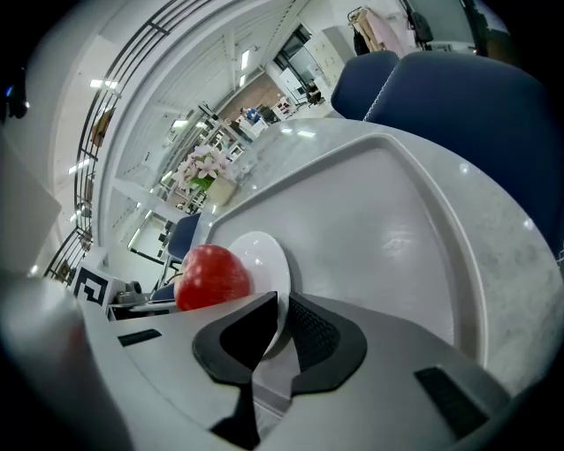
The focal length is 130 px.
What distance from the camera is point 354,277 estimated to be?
8.8 centimetres

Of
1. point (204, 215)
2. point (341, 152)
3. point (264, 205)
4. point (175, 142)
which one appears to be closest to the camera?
point (341, 152)

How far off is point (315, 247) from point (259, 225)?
105 millimetres

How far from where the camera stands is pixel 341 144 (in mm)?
197

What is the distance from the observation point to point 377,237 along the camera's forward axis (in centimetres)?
9.0

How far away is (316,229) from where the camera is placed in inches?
5.21

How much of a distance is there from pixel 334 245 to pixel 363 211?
0.040 m

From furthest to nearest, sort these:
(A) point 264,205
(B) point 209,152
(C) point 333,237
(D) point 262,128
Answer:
(D) point 262,128
(B) point 209,152
(A) point 264,205
(C) point 333,237

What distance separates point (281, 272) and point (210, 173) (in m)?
0.366

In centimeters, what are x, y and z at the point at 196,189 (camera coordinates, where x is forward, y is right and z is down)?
(230.4, -165.2, -71.0)

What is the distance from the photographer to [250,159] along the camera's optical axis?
20.89 inches

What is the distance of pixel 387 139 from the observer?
0.103 meters

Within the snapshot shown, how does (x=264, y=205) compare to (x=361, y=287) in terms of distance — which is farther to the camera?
(x=264, y=205)

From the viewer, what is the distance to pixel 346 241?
4.17 inches

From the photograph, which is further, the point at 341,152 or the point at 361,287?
the point at 341,152

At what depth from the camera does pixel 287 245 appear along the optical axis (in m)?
0.147

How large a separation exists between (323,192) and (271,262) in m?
0.099

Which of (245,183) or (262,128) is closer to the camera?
(245,183)

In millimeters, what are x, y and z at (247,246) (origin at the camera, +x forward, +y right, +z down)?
(183, -48, 30)

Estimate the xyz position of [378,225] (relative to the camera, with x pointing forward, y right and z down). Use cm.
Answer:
(9.2, 7.7, 0.0)

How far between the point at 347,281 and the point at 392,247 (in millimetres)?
41

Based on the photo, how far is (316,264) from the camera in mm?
114

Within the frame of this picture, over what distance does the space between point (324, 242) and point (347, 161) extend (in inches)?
4.15
